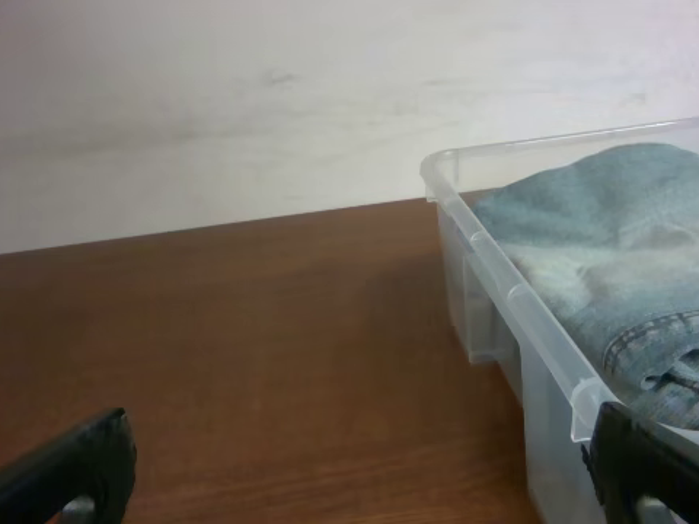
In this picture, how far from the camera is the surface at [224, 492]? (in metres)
Roughly 0.282 m from the viewpoint.
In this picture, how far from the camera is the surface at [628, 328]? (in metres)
Roughly 0.188 m from the viewpoint.
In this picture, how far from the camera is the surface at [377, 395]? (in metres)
Roughly 0.335 m from the viewpoint.
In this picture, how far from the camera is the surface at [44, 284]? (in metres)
Roughly 0.544 m from the viewpoint.
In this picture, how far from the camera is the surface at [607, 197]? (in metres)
Roughly 0.308 m from the viewpoint.
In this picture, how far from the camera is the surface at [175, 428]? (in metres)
Roughly 0.331 m from the viewpoint.
